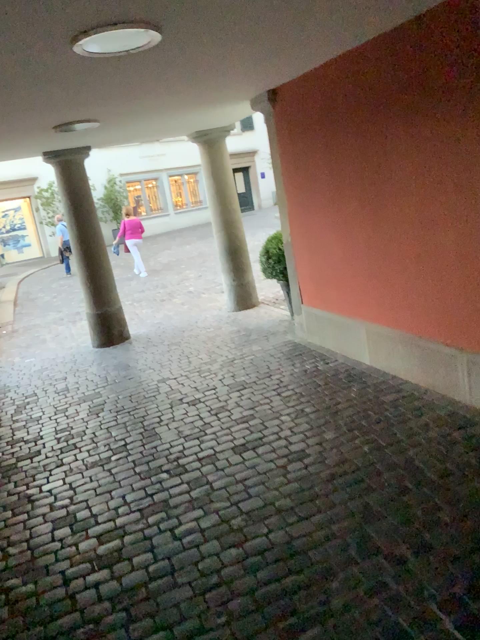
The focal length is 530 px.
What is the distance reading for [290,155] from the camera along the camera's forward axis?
14.3 feet

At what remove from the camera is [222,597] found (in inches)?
74.8

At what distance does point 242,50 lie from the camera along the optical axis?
2.73m

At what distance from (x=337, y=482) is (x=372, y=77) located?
2.32 meters

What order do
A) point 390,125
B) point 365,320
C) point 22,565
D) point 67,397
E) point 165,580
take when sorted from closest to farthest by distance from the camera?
point 165,580 < point 22,565 < point 390,125 < point 365,320 < point 67,397

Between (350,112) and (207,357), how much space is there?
246 centimetres

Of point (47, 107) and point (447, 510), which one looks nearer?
point (447, 510)

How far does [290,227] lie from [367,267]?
1.14 meters

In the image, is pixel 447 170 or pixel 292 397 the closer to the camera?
pixel 447 170

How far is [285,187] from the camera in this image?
4.57 metres

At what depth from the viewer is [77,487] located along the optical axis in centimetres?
289

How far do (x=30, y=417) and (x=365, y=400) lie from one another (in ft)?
8.33

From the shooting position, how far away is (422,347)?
3336 mm

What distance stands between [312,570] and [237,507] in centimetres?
55

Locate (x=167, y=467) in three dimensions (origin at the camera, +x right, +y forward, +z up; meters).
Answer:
(-0.39, 2.93, -0.85)

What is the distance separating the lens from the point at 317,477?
2572mm

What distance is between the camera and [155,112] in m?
4.16

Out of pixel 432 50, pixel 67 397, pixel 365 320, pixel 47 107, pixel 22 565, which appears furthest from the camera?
pixel 67 397

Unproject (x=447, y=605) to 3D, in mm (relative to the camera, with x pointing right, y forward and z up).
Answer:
(670, 1704, -937)

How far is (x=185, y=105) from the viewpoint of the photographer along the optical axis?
4.03 metres

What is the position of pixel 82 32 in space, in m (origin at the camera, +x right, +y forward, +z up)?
(-0.60, 2.03, 1.07)

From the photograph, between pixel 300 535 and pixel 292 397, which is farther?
pixel 292 397

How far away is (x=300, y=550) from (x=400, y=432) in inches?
41.4
